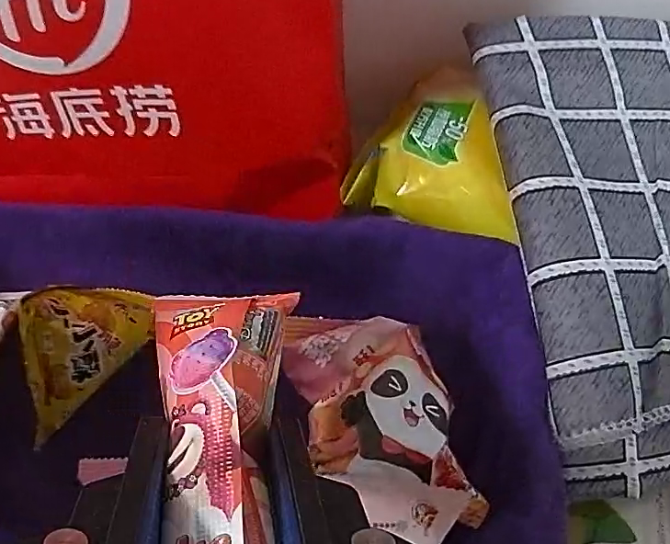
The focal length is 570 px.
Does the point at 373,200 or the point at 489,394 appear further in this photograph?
the point at 373,200

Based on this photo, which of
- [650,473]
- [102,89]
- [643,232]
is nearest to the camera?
[650,473]

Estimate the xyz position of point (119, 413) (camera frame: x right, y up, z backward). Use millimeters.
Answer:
(-91, -61, -224)

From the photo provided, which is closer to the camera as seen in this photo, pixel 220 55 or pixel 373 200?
pixel 220 55

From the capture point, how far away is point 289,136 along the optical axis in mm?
232

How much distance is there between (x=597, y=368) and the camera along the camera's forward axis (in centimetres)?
20.2

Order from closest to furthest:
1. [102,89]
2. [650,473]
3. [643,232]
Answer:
[650,473]
[102,89]
[643,232]

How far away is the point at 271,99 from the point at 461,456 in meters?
0.156

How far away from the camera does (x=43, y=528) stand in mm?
189

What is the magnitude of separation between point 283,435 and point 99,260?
0.654 feet

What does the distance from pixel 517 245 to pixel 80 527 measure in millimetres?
215

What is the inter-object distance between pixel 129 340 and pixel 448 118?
18.4cm

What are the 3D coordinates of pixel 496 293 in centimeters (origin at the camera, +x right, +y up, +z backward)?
(6.9, -0.9, -23.3)

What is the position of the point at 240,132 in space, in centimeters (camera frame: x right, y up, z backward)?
(-3.8, 5.8, -22.8)

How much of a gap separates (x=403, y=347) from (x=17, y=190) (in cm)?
21.2

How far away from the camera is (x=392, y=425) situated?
168 mm

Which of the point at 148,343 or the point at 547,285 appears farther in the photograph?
the point at 148,343

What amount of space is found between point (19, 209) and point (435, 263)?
0.685 ft

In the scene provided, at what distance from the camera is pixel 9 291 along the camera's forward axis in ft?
0.863

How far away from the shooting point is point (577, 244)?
223 mm

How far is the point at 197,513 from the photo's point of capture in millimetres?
86

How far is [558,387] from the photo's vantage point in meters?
0.207

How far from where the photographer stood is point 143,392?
23.1 cm
